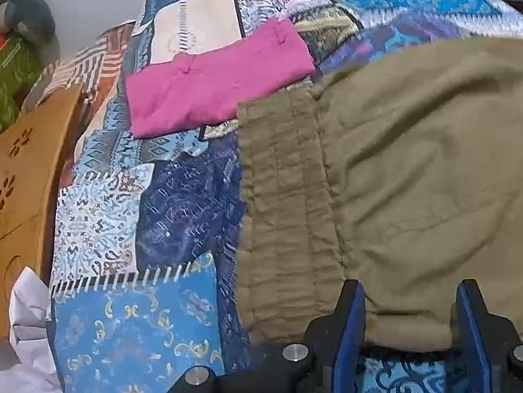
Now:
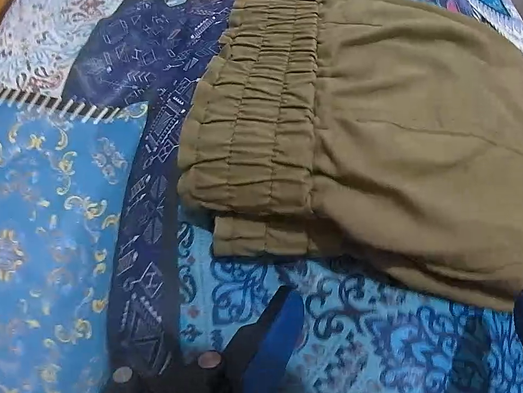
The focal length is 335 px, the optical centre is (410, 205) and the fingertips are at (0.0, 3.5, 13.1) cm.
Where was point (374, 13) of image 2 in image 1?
[370, 103]
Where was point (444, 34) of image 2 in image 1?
[446, 94]
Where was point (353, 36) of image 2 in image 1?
[356, 149]
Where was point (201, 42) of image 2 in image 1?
[232, 187]
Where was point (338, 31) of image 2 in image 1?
[340, 146]
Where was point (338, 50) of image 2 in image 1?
[346, 171]
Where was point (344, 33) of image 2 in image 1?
[346, 146]
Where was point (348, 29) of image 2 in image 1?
[349, 139]
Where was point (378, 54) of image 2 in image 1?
[385, 157]
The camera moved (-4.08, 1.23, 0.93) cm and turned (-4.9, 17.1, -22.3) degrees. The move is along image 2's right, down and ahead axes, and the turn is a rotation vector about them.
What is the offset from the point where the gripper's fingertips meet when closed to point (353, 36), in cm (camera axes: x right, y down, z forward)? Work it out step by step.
In image 1: (356, 149)
Lens distortion: noticeable, but triangulation still works here
Without the rotation = (356, 149) rotated by (4.9, -17.1, 22.3) degrees = (281, 74)
Shift in x = 281 − 353 = -72 px
Pixels from centre = 281 − 410 = -129 px
Depth = (focal length × move right − pixels from centre × move ahead) / shift = (335 × (-4.08) − (-129) × 0.93) / (-72) = (-1366.8 − (-119.97)) / (-72) = -1246.83 / (-72) = 17.3 cm
Right of the camera ≈ -3.3 cm
Down from the camera ≈ -9.7 cm
From the fingertips = (right, down, depth) − fingertips = (-3.3, -9.7, 17.3) − (0.0, 3.5, 13.1) = (-3.3, -13.2, 4.2) cm
Between the fingers? no
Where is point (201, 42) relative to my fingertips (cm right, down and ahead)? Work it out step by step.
In image 1: (232, 187)
Lens distortion: too large to triangulate
Depth by eye ≈ 18.6 cm
Right of the camera ≈ -15.1 cm
Down from the camera ≈ -11.8 cm
From the fingertips = (right, down, depth) − fingertips = (-15.1, -11.8, 18.6) − (0.0, 3.5, 13.1) = (-15.1, -15.3, 5.5) cm
Between the fingers? no
